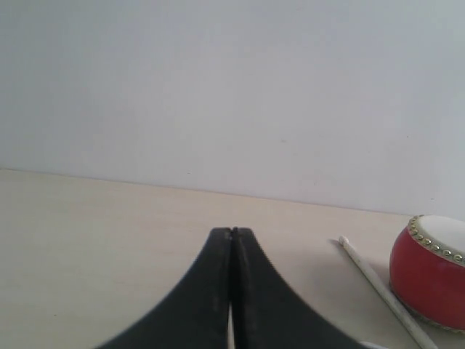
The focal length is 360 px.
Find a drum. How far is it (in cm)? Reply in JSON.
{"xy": [426, 263], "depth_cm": 40.0}
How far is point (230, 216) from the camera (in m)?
0.626
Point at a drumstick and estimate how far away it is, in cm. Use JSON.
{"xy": [410, 325], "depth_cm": 42.4}
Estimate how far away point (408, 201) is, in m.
0.741
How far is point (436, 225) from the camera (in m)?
0.443
